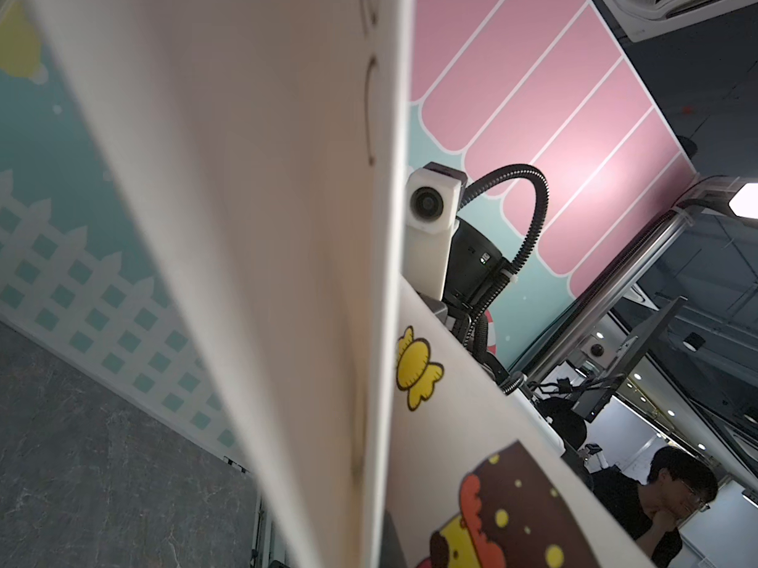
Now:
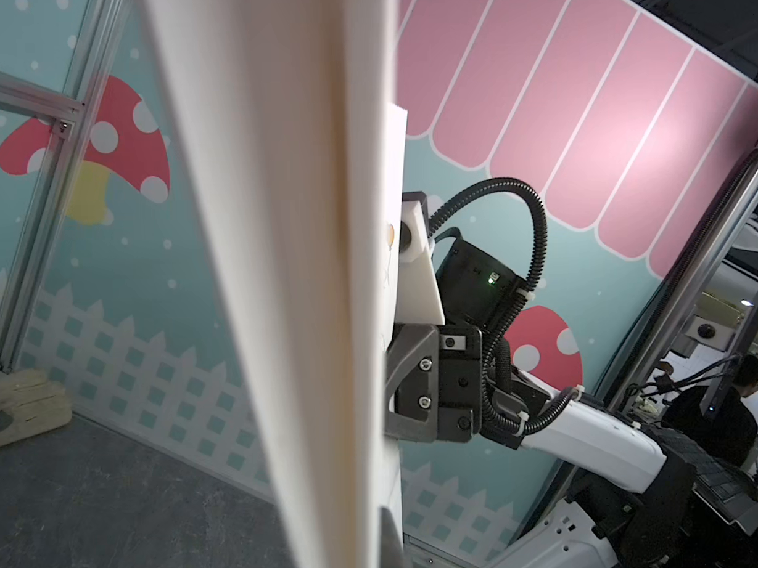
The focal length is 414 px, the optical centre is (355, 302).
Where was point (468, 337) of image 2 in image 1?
moved
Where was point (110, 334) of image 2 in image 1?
[16, 213]
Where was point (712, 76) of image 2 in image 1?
[657, 136]
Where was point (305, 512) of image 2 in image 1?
moved
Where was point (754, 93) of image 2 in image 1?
[682, 163]
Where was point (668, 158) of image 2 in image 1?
[607, 196]
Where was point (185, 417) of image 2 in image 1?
[94, 327]
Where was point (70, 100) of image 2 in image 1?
out of view
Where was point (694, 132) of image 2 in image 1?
[631, 180]
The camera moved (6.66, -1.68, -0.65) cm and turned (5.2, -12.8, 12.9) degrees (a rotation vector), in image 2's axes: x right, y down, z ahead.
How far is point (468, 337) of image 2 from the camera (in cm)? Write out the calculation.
Same point in image 1: it moved, so can't triangulate
Depth ≈ 25.3 cm
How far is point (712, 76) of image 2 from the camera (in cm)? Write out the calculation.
Same point in image 1: (657, 136)
Lens distortion: small, but non-square pixels can throw off triangulation
Depth ≈ 62.6 cm
